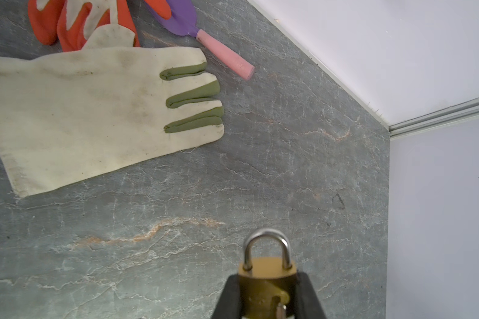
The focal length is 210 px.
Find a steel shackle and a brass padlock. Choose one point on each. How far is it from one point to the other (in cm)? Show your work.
Steel shackle: pixel (256, 234), depth ≈ 8.2 cm
Brass padlock: pixel (266, 274), depth ≈ 8.5 cm
Gap across the image ≈ 1.7 cm
Depth gap = 8.5 - 8.2 = 0.3 cm
Total distance = √(gap across the image² + depth gap²) = √(1.7² + 0.3²) = 1.7 cm
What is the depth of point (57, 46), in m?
0.238
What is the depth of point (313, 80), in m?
0.495
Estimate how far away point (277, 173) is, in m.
0.395
